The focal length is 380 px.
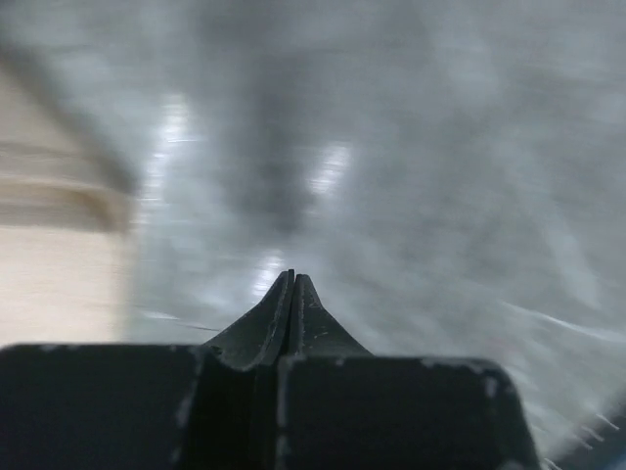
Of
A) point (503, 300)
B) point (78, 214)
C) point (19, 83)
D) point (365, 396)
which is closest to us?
point (365, 396)

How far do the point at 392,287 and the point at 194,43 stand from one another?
130 millimetres

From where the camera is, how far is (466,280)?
18.6 centimetres

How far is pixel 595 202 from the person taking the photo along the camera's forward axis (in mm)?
173

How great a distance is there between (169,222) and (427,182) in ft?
0.348

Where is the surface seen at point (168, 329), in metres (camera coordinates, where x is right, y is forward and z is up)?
(-0.067, 0.179, -0.043)

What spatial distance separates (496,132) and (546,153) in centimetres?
2.6

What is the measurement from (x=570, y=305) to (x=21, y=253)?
26.2cm

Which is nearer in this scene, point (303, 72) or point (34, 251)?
point (303, 72)

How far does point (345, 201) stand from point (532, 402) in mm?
197

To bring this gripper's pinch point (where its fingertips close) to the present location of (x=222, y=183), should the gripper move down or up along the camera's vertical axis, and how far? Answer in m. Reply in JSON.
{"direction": "up", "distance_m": 0.038}

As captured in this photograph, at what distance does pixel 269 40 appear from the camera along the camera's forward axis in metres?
0.125

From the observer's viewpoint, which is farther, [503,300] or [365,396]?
[503,300]

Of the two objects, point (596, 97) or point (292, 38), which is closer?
point (292, 38)

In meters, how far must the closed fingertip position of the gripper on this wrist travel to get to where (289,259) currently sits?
0.021

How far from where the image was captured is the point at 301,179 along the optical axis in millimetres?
150

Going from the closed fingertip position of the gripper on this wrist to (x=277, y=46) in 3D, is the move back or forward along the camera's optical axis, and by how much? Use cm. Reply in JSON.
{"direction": "back", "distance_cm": 2.3}

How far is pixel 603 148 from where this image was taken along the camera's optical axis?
6.28 inches

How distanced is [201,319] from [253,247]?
46mm

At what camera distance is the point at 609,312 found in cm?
21.1

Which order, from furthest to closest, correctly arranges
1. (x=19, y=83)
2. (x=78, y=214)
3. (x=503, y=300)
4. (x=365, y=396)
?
(x=503, y=300)
(x=78, y=214)
(x=19, y=83)
(x=365, y=396)

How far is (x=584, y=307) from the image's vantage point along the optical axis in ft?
0.676

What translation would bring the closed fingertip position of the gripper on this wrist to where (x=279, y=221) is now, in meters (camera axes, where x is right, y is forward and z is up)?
(-0.007, 0.009, 0.024)

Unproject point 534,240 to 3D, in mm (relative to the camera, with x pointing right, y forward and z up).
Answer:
(105, 179, -1)

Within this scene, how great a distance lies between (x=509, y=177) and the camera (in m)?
0.161

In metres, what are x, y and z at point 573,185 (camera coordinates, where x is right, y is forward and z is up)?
(0.115, 0.167, 0.023)

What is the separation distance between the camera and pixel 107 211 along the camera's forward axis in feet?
0.482
